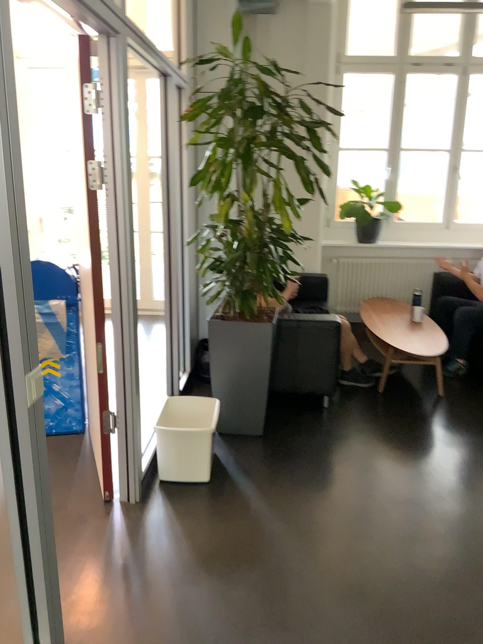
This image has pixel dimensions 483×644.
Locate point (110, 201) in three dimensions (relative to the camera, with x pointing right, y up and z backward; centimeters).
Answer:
(-55, 48, -227)

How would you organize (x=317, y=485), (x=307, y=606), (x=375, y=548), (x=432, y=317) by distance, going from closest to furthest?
(x=307, y=606) → (x=375, y=548) → (x=317, y=485) → (x=432, y=317)

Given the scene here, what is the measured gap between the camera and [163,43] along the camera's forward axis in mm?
3398

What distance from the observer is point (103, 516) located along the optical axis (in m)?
2.53

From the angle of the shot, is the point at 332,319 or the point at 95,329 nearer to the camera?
the point at 95,329

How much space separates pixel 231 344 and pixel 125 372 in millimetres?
844

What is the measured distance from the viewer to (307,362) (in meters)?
3.60

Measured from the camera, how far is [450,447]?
3.23 metres

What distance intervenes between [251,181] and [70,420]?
1776 millimetres

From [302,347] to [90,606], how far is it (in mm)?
2050

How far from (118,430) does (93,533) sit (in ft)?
1.51

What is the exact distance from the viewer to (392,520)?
254 centimetres

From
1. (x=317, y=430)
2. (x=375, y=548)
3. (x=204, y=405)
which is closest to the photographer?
(x=375, y=548)

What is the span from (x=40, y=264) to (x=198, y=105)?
128cm

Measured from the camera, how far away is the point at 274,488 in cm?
278

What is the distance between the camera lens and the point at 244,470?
2.94 m

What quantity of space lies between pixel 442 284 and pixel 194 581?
3596 millimetres

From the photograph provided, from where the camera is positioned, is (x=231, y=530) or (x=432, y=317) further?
(x=432, y=317)

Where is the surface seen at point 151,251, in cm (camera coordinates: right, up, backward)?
(-55, 39, -332)

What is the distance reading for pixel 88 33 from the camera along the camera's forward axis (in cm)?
208

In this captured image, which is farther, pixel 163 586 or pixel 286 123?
pixel 286 123

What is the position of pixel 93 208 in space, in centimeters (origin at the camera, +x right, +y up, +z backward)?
(-63, 45, -229)

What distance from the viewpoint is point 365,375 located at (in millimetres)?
4238
